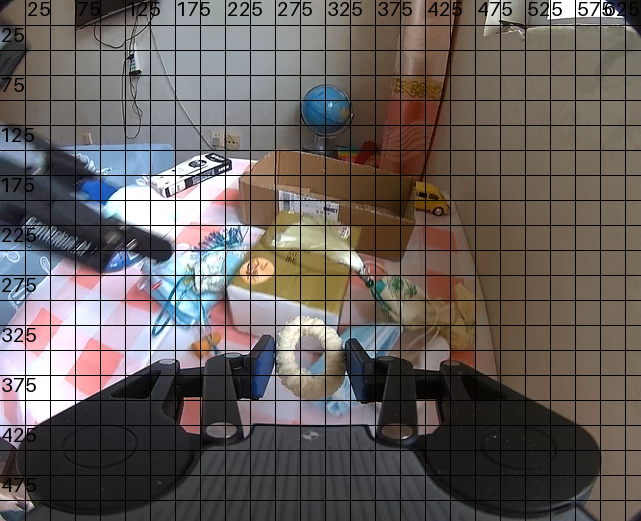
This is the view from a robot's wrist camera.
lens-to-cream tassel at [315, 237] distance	11.1 inches
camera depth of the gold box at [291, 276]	9.9 inches
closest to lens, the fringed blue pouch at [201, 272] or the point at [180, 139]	the fringed blue pouch at [201, 272]
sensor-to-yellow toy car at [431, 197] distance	18.5 inches
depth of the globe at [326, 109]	39.3 inches
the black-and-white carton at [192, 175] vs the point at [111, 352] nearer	the point at [111, 352]
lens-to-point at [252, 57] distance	41.7 inches
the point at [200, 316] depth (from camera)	10.4 inches
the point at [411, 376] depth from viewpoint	3.3 inches
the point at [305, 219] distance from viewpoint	12.2 inches
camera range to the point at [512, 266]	11.3 inches
